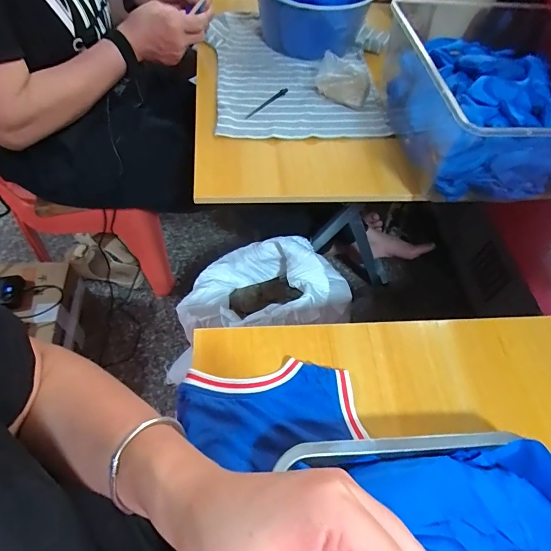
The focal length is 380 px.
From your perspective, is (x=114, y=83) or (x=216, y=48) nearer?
(x=114, y=83)

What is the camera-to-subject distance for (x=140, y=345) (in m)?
0.959

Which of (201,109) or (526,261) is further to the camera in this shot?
(526,261)

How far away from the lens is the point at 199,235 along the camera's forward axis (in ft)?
3.800

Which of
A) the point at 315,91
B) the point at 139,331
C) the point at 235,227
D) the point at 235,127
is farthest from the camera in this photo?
the point at 235,227

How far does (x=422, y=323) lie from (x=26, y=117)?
0.642 m

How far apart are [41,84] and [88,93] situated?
0.063m

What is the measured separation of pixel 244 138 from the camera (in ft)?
1.909

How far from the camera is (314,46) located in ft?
2.449

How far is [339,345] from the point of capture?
43.8 centimetres

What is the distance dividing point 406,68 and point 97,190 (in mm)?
577

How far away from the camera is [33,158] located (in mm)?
631

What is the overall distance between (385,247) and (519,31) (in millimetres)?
525

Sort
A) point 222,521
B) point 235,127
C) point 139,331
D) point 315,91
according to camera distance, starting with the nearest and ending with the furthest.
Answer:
point 222,521 → point 235,127 → point 315,91 → point 139,331

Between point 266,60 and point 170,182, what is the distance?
302mm

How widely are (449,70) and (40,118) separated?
2.078ft

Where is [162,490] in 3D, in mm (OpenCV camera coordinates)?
(-57, 108, 189)

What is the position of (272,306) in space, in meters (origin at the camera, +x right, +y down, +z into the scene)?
(-0.004, 0.053, 0.656)

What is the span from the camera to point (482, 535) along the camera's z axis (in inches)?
11.41

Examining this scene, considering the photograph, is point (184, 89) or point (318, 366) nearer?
point (318, 366)

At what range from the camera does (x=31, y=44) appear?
74.2cm

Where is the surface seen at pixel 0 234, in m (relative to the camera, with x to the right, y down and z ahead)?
(-0.891, -0.134, 1.217)

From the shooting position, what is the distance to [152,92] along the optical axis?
737 millimetres
